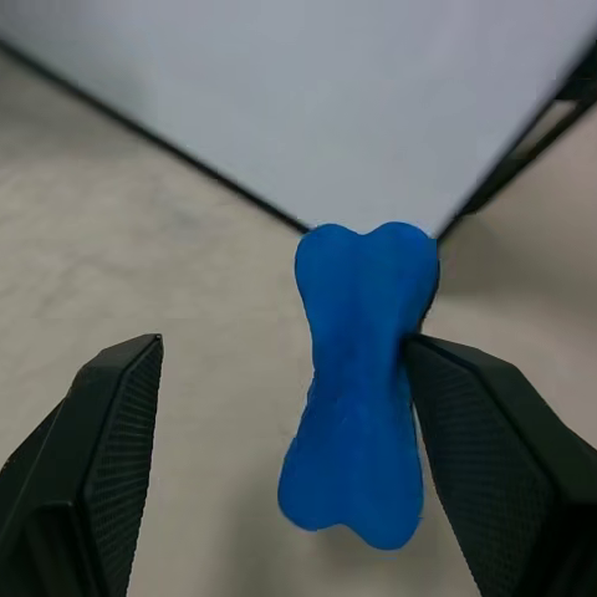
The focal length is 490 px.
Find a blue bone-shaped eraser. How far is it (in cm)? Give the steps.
Pixel: (360, 384)
Edge pixels: (348, 526), (369, 233)
Apparent size = √((369 - 348)² + (526 - 233)²) = 294 px
True size ≈ 6.5 cm
Distance from the camera = focal length × true size / apparent size = 490 × 6.5 / 294 = 10.8 cm
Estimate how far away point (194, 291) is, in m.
0.220
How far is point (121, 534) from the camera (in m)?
0.070
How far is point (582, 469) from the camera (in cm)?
6.1
